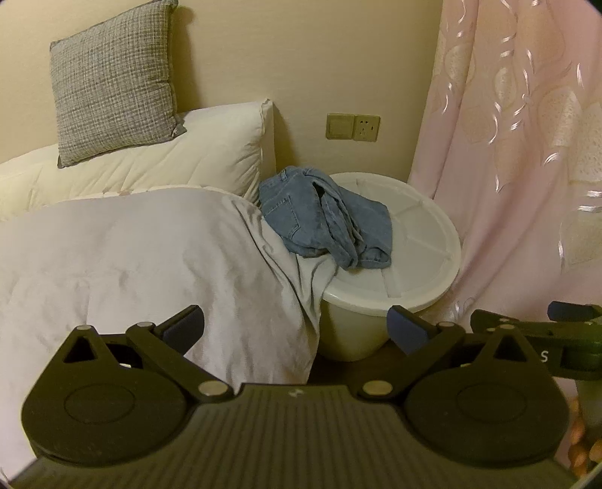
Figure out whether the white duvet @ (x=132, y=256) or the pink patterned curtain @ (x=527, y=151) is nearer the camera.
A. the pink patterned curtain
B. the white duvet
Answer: A.
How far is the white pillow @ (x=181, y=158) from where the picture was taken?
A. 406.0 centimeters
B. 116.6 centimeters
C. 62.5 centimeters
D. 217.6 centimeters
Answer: C.
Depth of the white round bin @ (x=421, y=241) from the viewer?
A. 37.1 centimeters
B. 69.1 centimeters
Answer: B.
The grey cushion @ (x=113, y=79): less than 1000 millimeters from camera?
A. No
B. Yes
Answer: B.
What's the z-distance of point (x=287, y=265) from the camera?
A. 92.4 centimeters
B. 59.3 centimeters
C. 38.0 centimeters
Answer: B.
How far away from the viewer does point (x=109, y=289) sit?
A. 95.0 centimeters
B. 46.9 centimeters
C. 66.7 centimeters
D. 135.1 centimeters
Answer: B.
